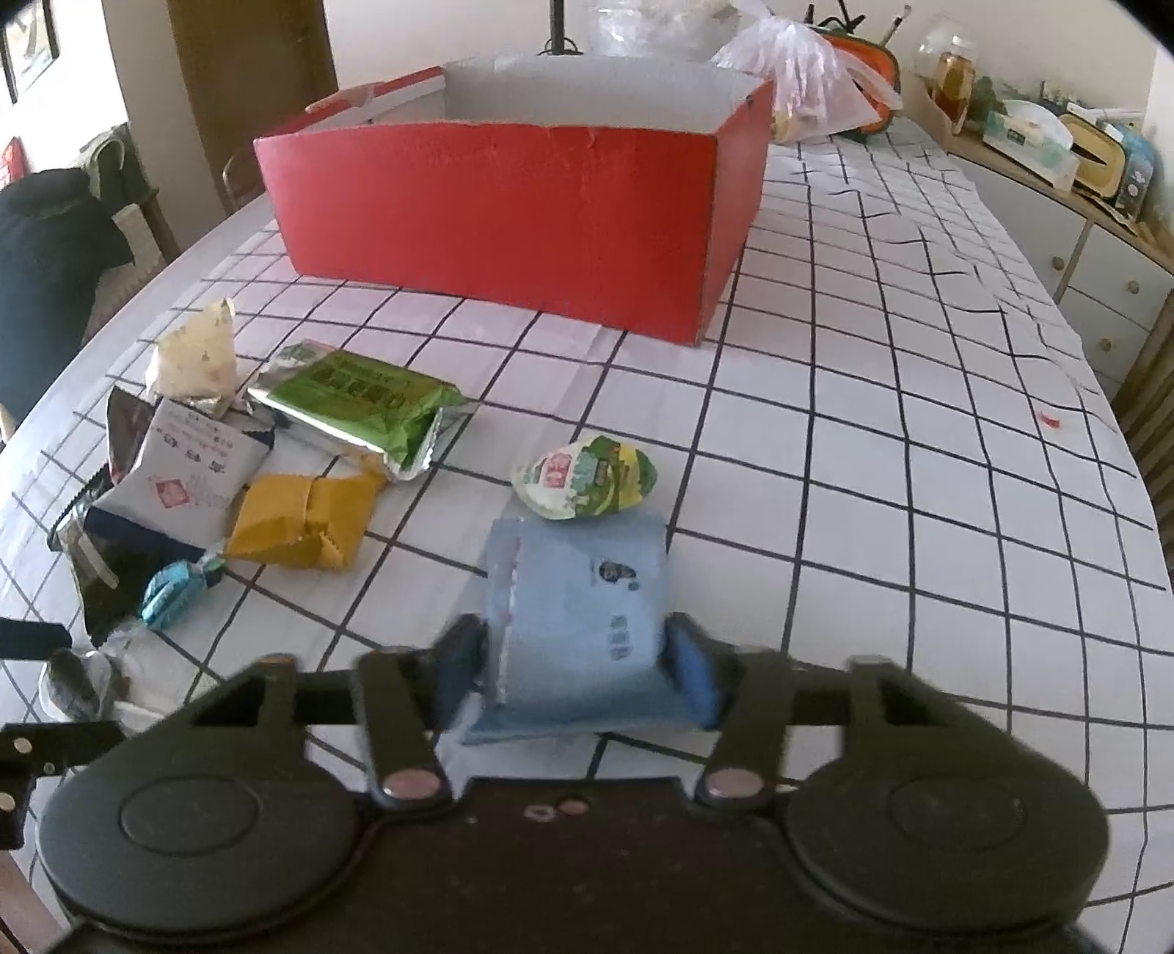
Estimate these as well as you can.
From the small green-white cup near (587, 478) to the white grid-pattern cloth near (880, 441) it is thirteen centimetres.
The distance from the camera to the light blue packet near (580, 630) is fourteen centimetres.
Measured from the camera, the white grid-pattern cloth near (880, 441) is twenty-one centimetres away.
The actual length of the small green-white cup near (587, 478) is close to five centimetres.
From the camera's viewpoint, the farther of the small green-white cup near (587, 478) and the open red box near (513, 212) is the open red box.
